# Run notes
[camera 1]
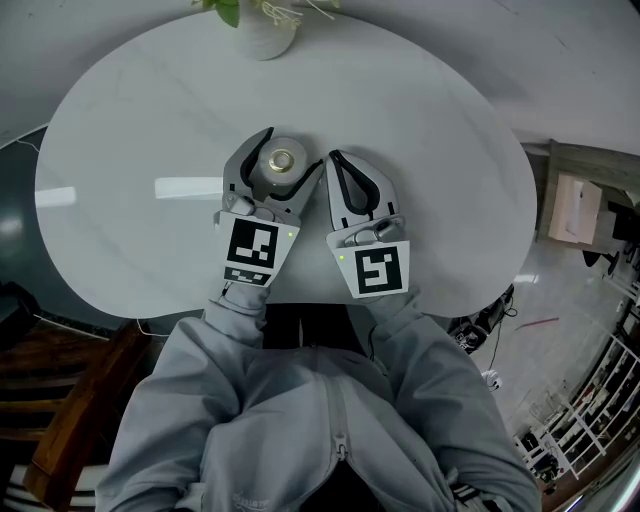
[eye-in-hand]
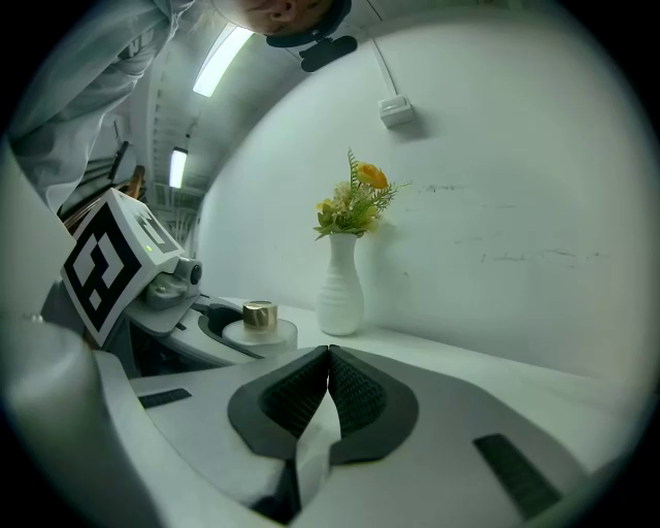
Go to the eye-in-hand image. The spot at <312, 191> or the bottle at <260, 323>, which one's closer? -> The bottle at <260, 323>.
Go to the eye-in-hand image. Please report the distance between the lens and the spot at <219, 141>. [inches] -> Approx. 61.5in.
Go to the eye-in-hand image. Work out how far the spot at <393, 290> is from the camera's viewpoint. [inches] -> Approx. 12.8in.
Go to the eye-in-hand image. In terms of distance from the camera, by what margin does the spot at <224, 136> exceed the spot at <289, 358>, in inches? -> Approx. 55.4in.
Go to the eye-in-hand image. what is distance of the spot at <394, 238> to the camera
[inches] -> Approx. 13.2in.
